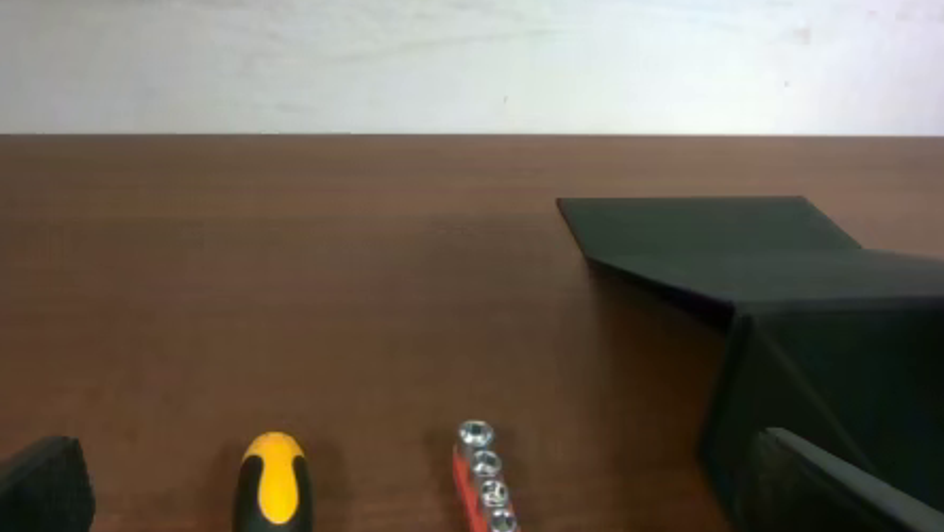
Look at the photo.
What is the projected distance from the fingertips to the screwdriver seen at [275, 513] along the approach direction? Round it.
0.11 m

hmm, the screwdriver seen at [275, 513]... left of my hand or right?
left

